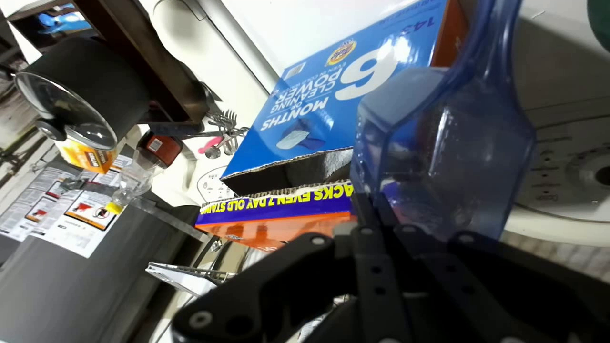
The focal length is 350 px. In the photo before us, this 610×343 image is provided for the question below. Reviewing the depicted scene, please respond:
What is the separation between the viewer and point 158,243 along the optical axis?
132.8 centimetres

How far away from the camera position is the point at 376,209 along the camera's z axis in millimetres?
149

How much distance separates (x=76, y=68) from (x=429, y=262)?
2.159ft

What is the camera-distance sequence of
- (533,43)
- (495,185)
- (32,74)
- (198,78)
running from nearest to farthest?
1. (495,185)
2. (533,43)
3. (32,74)
4. (198,78)

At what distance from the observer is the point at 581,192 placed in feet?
1.959

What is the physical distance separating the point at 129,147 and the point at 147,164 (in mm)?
128

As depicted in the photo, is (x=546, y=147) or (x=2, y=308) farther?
(x=2, y=308)

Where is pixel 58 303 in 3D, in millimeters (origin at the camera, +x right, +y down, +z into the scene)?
(-767, 400, 1077)

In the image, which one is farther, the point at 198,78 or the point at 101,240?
the point at 101,240

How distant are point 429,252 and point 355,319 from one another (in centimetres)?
3.7

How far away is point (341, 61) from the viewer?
0.470 meters

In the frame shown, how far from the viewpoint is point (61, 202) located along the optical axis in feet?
3.976

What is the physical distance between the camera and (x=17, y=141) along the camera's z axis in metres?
1.893

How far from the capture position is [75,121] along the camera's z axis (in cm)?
63.9

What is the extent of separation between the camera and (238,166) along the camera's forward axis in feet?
1.448

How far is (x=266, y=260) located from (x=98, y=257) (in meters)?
1.257

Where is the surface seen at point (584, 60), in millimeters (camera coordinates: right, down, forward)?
(349, -143, 440)

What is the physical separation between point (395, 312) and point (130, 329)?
4.782ft

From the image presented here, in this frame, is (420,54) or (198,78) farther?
(198,78)

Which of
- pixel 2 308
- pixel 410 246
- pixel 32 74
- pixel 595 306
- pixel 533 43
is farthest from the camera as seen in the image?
pixel 2 308

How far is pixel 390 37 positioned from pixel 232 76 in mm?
325

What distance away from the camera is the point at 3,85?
189.0 centimetres

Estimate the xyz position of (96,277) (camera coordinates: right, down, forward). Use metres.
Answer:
(-0.691, 0.338, 1.147)
